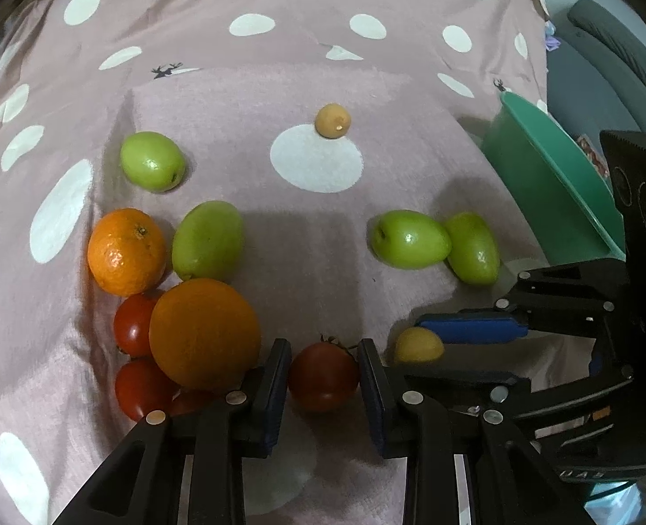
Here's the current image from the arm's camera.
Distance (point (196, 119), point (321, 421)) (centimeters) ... 22
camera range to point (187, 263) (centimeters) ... 11
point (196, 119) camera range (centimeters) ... 17
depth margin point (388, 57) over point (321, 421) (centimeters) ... 20
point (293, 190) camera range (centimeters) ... 17
